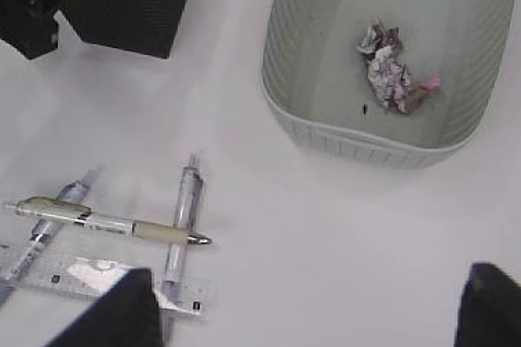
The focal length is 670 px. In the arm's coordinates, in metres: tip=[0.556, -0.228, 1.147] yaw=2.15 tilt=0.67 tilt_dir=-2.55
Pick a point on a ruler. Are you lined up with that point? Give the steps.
Ruler: pixel (90, 277)
Where the gripper would land if lowered vertically: (300, 305)
Offset right in the picture ≈ -0.148 m
Offset up in the picture ≈ 0.022 m
Picture right, in the arm's axes = (cos(yaw), sin(yaw)) = (cos(2.15), sin(2.15)) = (-0.547, 0.837)
Picture up, in the arm's axes = (-sin(yaw), cos(yaw)) = (-0.837, -0.547)
Move = offset right · picture right + offset up · picture up = -0.148 · (-0.547, 0.837) + 0.022 · (-0.837, -0.547) = (0.063, -0.136) m
New position = tip + move = (0.556, -0.228) + (0.063, -0.136) = (0.619, -0.364) m
Distance to move = √(0.063² + (-0.136)²) = 0.150 m
Lined up (within 0.02 m)? 0.150 ≥ 0.02, so no
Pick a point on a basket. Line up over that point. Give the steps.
Basket: pixel (283, 46)
Where the gripper would land if lowered vertically: (300, 305)
Offset right in the picture ≈ -0.010 m
Offset up in the picture ≈ 0.181 m
Picture right, in the arm's axes = (cos(yaw), sin(yaw)) = (cos(2.15), sin(2.15)) = (-0.547, 0.837)
Picture up, in the arm's axes = (-sin(yaw), cos(yaw)) = (-0.837, -0.547)
Move = offset right · picture right + offset up · picture up = -0.010 · (-0.547, 0.837) + 0.181 · (-0.837, -0.547) = (-0.146, -0.107) m
New position = tip + move = (0.556, -0.228) + (-0.146, -0.107) = (0.410, -0.335) m
Distance to move = √((-0.146)² + (-0.107)²) = 0.181 m
Lined up to begin with (within 0.02 m)? 0.181 ≥ 0.02, so no
